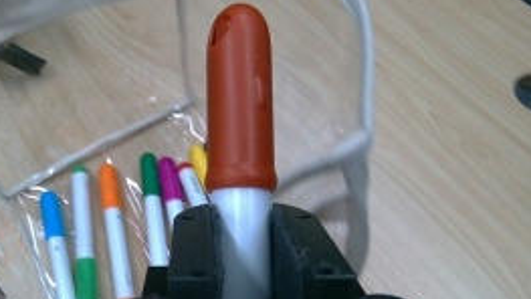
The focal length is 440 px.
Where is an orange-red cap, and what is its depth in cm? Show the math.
Pixel: (239, 114)
Edge pixels: (206, 97), (271, 97)
Apparent span = 271 - 206 = 65 px
Real span ≈ 1.9 cm
Distance = focal length × real span / apparent span = 440 × 1.9 / 65 = 12.9 cm
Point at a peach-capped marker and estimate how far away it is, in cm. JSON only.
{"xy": [110, 182], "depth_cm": 38.5}
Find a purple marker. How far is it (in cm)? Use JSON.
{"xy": [172, 186], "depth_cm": 37.8}
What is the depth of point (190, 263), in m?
0.083
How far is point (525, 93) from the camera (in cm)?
42.5
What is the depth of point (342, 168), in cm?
16.7
